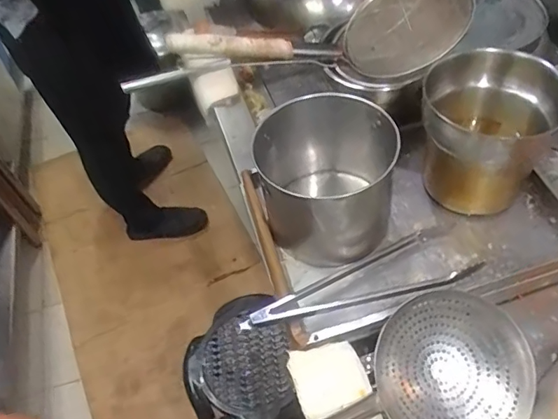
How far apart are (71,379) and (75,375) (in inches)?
0.82

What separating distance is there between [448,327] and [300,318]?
243mm

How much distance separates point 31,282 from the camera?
177.7cm

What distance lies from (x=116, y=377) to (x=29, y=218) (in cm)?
65.4

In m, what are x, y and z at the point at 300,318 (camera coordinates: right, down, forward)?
(0.033, 0.169, 0.780)

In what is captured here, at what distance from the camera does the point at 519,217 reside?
0.91 m

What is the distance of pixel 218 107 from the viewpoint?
1178 millimetres

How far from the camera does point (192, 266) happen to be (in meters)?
1.79

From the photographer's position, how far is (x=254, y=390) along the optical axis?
3.651 feet

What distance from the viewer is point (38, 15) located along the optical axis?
47.49 inches

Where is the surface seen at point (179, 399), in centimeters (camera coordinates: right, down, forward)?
(-29.6, 56.7, 152.1)

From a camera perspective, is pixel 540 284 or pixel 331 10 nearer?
pixel 540 284

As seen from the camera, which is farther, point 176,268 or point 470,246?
point 176,268

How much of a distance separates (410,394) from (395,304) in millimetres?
137

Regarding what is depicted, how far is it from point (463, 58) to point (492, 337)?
0.46 metres

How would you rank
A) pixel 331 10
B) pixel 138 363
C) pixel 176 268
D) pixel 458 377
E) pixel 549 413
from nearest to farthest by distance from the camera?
pixel 549 413 → pixel 458 377 → pixel 331 10 → pixel 138 363 → pixel 176 268

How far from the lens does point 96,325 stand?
5.557 feet

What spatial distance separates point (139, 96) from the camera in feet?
7.43

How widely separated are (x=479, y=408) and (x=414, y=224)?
0.32m

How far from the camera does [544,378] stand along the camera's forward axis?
0.74 m

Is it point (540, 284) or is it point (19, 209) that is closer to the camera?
point (540, 284)

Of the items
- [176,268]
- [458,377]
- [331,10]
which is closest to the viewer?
[458,377]

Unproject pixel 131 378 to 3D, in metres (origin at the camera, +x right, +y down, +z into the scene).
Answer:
(-0.461, 0.530, 1.599)
